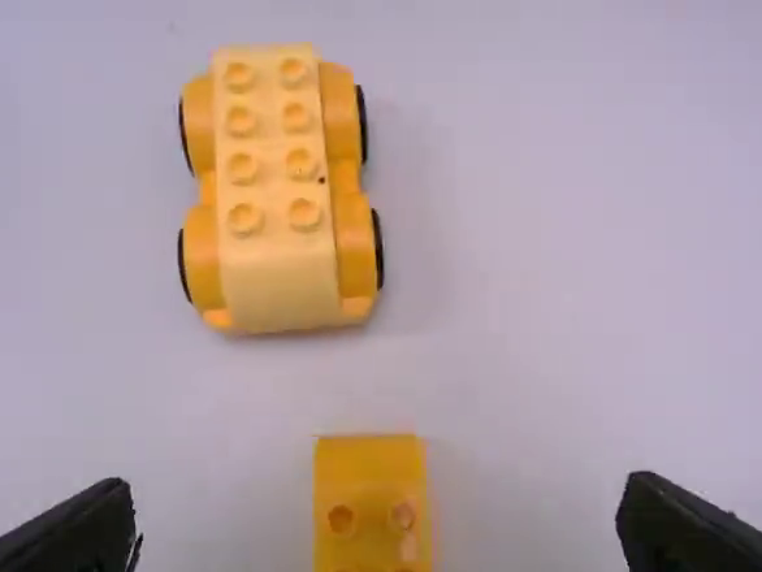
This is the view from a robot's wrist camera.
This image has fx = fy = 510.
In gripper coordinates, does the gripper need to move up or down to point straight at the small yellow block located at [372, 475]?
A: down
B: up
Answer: A
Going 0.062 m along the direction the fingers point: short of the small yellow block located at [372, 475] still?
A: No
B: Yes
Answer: A
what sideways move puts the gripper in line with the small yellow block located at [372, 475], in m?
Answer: Left: 0.002 m.
